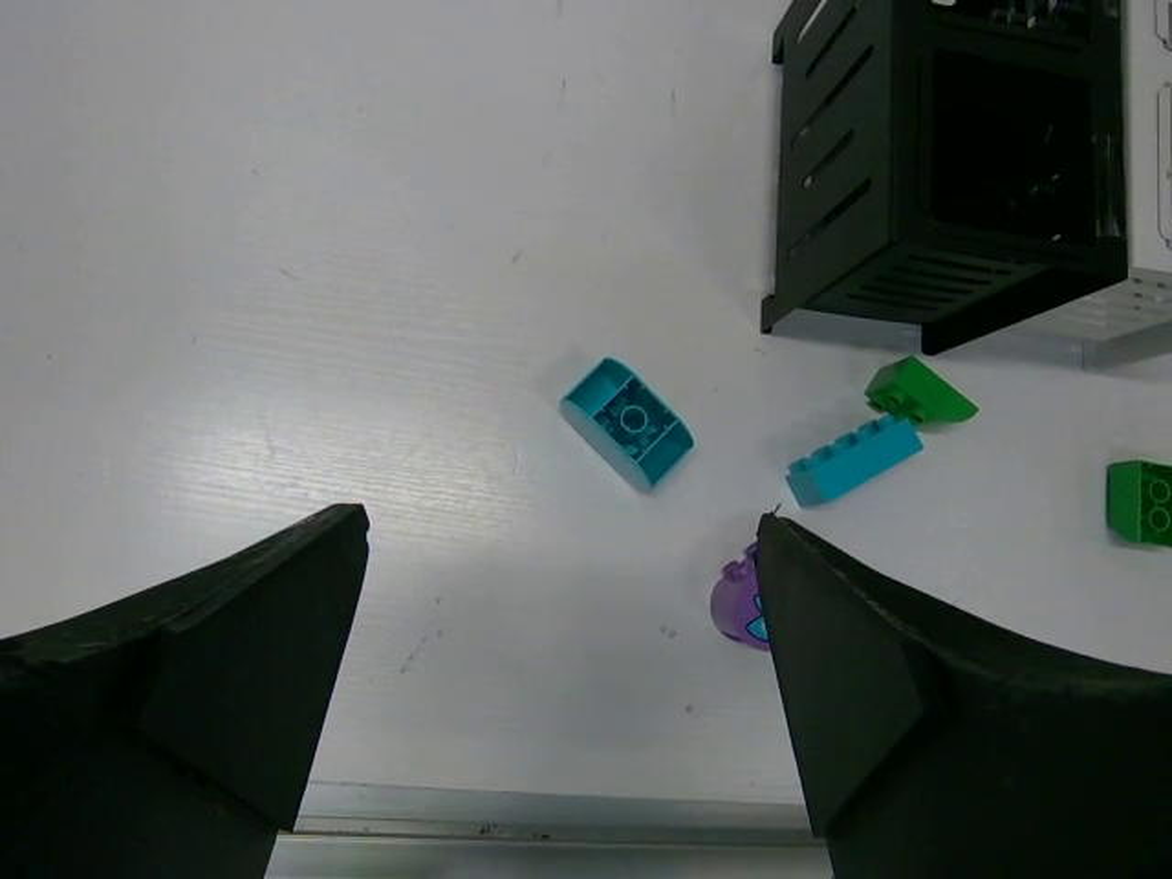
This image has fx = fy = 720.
estimated 3D distance, the teal curved brick at [629, 422] to the teal long brick at [854, 460] (inches) = 4.7
the green wedge at [922, 390] span (inches) = 1.8
the green wedge at [922, 390] width across (inches) = 1.1
depth reading for the teal curved brick at [629, 422] (inches) = 13.9
the green wedge at [922, 390] depth from viewpoint (inches) = 14.9
